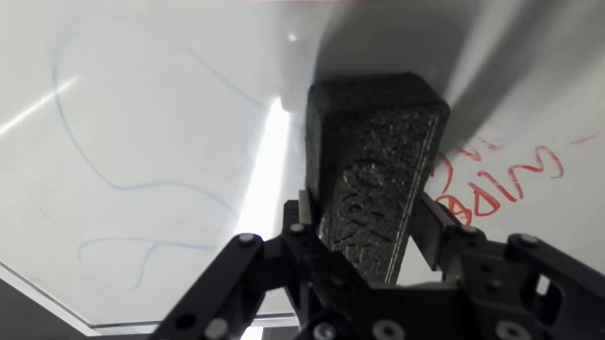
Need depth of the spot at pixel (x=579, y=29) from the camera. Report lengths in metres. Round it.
0.12 m

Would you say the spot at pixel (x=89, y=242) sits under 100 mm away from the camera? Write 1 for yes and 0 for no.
0

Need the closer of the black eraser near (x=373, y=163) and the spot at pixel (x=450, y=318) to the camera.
The spot at pixel (x=450, y=318)

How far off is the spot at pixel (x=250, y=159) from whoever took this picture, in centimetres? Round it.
17 cm

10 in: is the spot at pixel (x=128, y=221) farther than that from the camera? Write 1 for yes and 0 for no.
0

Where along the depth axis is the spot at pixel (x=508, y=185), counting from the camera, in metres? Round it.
0.17 m

